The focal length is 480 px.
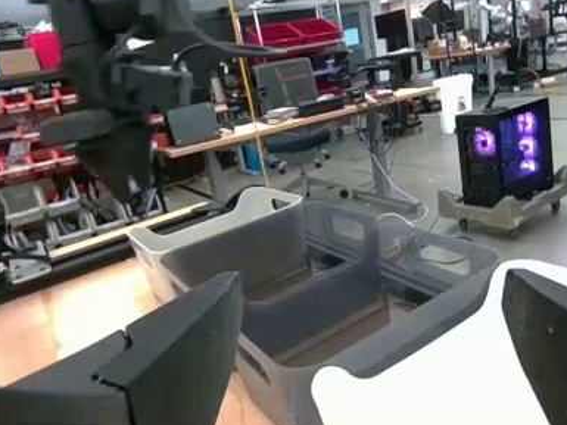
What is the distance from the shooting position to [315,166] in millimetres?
3769

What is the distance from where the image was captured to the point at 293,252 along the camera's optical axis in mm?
591

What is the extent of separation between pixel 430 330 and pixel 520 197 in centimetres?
213.9

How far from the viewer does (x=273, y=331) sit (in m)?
0.43

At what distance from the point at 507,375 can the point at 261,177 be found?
3063 millimetres

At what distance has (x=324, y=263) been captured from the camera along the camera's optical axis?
580 mm

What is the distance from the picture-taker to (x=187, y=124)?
2067mm

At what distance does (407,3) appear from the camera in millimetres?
4333

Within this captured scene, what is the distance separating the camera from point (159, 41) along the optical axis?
18.04 inches

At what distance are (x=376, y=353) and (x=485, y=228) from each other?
223.3 centimetres

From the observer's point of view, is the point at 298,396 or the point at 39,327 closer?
the point at 298,396

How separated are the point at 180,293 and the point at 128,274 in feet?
0.83

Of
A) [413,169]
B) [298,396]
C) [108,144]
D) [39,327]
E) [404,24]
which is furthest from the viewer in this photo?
[404,24]

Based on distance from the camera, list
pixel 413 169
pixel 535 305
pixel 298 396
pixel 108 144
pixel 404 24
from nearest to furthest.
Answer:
pixel 535 305
pixel 298 396
pixel 108 144
pixel 413 169
pixel 404 24

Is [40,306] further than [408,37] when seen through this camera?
No

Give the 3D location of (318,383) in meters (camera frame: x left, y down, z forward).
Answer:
(-0.019, 0.088, 0.247)

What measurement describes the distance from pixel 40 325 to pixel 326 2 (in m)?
4.25

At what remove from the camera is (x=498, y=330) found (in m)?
0.30

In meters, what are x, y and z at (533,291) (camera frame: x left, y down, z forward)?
(-0.049, 0.015, 0.089)

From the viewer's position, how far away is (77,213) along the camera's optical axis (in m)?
2.07

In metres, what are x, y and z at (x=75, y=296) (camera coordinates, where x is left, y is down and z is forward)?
(0.275, 0.112, 0.659)

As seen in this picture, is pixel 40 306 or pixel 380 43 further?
pixel 380 43

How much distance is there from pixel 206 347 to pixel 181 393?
0.01m
